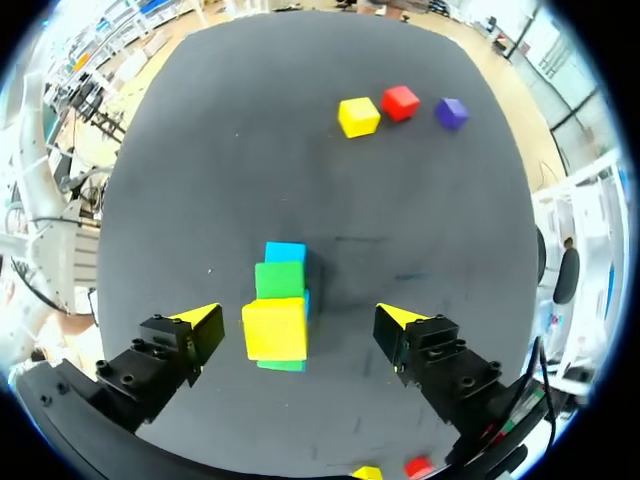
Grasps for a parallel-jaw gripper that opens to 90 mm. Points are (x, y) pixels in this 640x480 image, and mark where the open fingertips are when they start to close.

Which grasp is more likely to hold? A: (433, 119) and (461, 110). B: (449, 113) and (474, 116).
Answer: A

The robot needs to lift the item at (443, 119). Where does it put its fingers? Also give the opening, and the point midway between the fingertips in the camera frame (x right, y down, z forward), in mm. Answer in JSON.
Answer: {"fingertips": [[436, 96], [462, 139]], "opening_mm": 75, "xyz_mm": [187, -153, 200]}

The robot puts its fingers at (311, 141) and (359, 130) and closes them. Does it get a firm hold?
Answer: No

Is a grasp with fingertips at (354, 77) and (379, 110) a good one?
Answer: No

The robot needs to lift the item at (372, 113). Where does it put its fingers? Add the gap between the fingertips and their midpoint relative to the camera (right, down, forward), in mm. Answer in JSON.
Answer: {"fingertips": [[336, 102], [367, 146]], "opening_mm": 68, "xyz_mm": [47, -118, 201]}

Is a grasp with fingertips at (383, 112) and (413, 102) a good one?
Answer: Yes

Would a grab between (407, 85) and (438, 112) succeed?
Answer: No

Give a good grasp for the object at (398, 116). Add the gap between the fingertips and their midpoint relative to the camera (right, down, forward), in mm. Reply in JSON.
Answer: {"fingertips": [[381, 86], [420, 129]], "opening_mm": 78, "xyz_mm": [112, -153, 203]}

